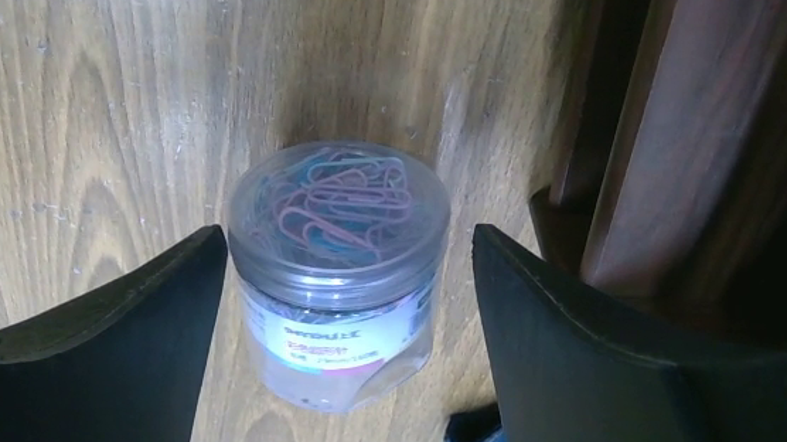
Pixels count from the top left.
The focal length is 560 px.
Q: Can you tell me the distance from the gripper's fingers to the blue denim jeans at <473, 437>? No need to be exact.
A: 6 inches
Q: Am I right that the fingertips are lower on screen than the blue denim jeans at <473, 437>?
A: no
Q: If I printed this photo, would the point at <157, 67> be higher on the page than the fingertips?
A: yes
